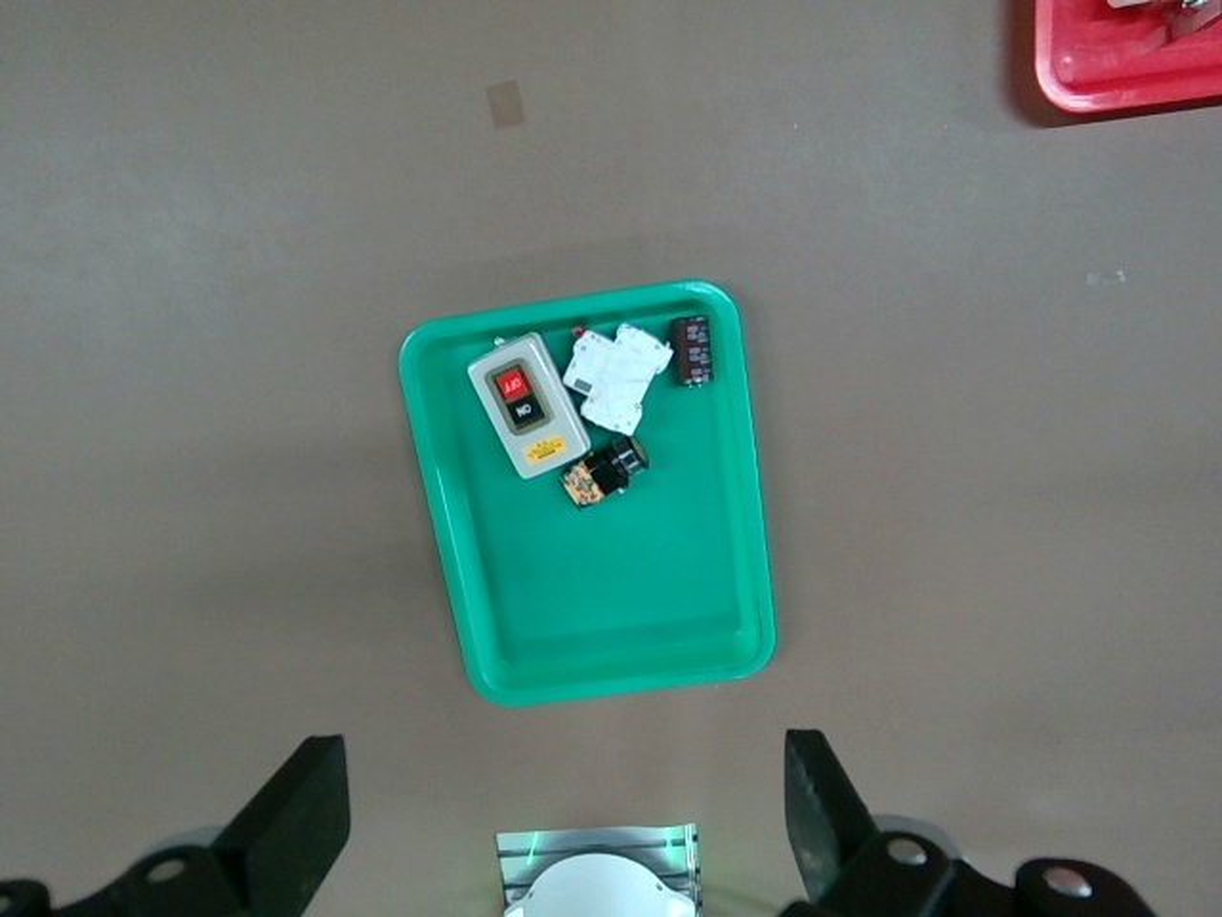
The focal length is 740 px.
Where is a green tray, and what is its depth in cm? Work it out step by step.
Location: (638, 591)
Edges: (562, 301), (622, 689)
Apparent size = sqrt((622 - 562)^2 + (689 - 301)^2) = 393 px
Physical size ≈ 32.6 cm
Depth = focal length * physical size / apparent size = 740 * 32.6 / 393 = 61.4 cm
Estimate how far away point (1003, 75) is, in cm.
53.0
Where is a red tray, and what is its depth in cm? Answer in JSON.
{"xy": [1104, 58], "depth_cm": 52.3}
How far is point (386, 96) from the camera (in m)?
0.542
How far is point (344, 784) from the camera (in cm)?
15.0
